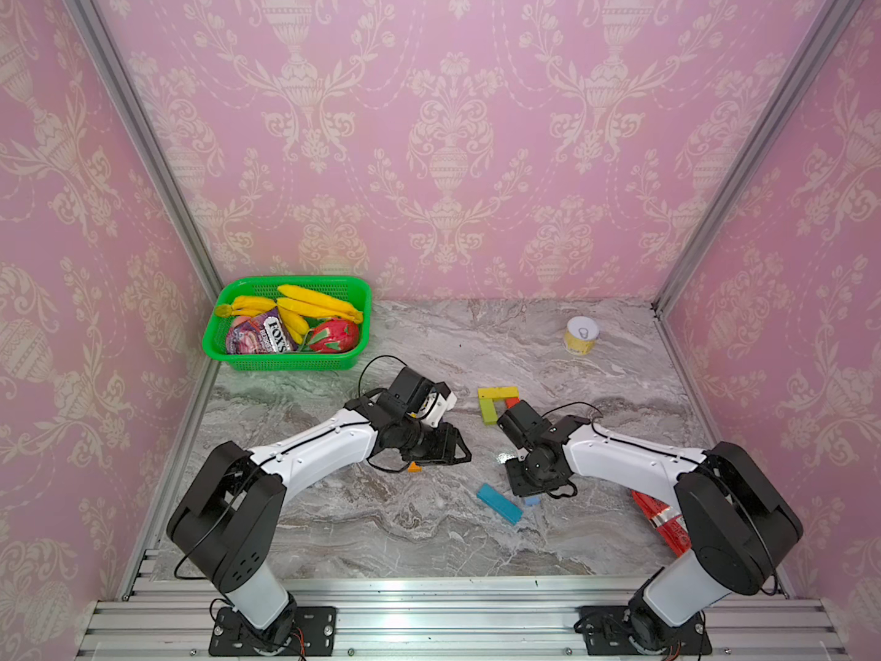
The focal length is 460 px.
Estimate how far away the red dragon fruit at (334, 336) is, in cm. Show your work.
Real size ≈ 12.7 cm
Opposite edges: (306, 336), (361, 336)
Size in the image = 361 - 306 = 55 px
Depth = focal length × real size / size in the image = 460 × 12.7 / 55 = 106.2 cm
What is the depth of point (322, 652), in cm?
73.6
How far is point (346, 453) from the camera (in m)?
0.586
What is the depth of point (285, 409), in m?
1.032
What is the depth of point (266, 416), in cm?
102.0
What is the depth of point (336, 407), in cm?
103.3
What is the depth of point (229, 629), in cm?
75.4
